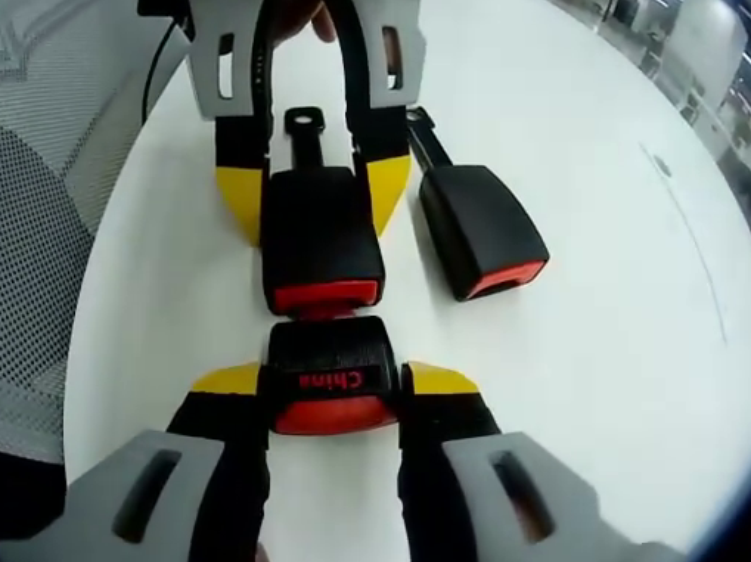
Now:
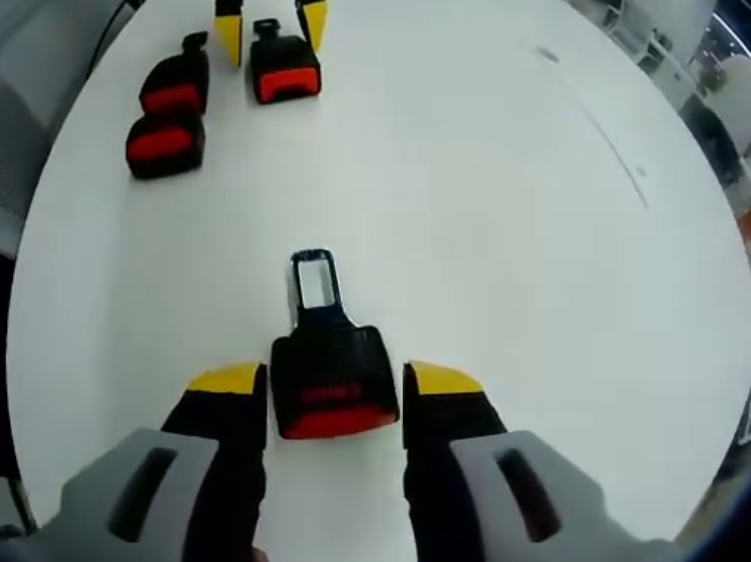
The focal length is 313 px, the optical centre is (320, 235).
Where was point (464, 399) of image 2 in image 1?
on the gripper
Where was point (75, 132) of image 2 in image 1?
[125, 285]
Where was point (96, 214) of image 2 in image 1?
hidden
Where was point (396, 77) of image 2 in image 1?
[565, 244]
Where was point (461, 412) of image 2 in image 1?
on the gripper
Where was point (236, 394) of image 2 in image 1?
on the gripper
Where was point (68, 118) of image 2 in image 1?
[106, 245]
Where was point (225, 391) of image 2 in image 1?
on the gripper
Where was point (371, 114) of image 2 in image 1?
[558, 317]
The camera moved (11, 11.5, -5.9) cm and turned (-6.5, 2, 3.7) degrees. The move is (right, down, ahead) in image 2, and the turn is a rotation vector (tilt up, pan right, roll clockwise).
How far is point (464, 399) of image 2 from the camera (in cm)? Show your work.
In image 1: it moves with the camera, so can't triangulate
Depth ~ 7.9 cm
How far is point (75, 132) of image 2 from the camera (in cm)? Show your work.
In image 1: (125, 285)
Lens distortion: too large to triangulate
Depth ~ 21.3 cm
